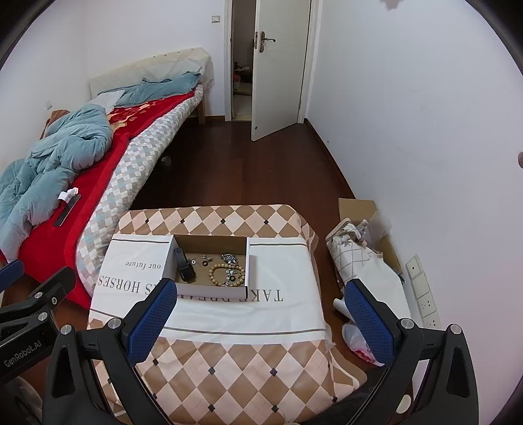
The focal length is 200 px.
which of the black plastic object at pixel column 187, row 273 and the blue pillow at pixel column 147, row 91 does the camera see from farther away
The blue pillow
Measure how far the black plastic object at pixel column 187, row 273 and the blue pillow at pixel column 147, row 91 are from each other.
200.5cm
